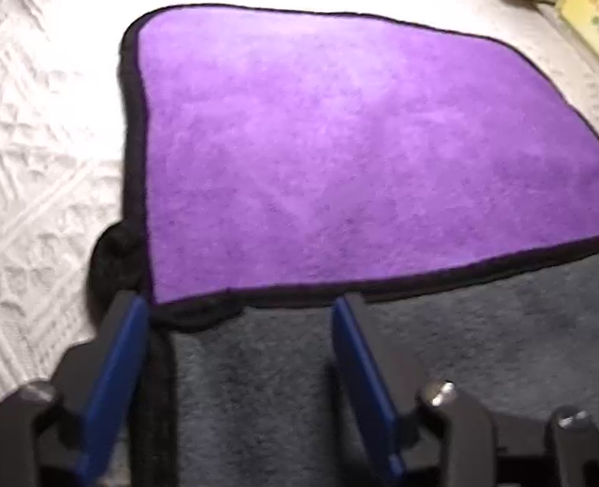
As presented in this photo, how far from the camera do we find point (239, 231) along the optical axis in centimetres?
16.2

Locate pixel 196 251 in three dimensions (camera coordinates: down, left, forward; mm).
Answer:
(3, 35, 153)

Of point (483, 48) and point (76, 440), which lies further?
point (483, 48)

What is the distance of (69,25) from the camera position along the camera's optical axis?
0.212 m

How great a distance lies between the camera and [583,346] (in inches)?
6.36

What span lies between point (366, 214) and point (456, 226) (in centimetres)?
4.2

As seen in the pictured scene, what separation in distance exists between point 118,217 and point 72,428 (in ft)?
0.329

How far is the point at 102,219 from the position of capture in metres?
0.154

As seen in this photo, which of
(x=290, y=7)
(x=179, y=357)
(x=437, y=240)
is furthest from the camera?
(x=290, y=7)

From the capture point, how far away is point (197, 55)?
216mm

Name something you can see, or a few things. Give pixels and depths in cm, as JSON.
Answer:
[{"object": "towel", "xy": [359, 142], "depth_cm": 20.4}]

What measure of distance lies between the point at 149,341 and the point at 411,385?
0.072 metres

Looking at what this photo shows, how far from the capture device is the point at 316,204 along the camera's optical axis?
0.177 meters

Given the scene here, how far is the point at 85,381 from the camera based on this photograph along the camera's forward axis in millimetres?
80

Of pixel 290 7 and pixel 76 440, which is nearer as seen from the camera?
pixel 76 440

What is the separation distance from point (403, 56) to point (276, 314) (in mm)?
197

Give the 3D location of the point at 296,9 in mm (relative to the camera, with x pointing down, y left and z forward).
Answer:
(-153, -2, 275)

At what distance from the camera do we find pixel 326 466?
0.375 feet
